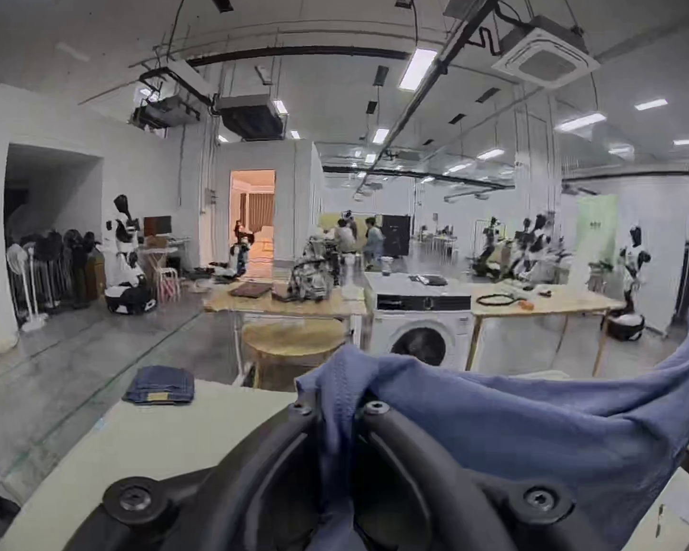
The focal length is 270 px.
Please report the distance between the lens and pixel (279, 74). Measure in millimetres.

Roughly 5759 mm.

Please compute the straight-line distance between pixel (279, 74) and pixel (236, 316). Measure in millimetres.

Straight line: 6982 mm.

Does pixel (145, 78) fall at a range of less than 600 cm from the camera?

Yes.

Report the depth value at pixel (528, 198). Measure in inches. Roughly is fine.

I'd estimate 215 in.

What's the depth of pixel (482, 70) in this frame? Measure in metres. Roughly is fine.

Approximately 4.77 m.

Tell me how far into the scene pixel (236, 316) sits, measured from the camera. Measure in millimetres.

I'd estimate 1695 mm.

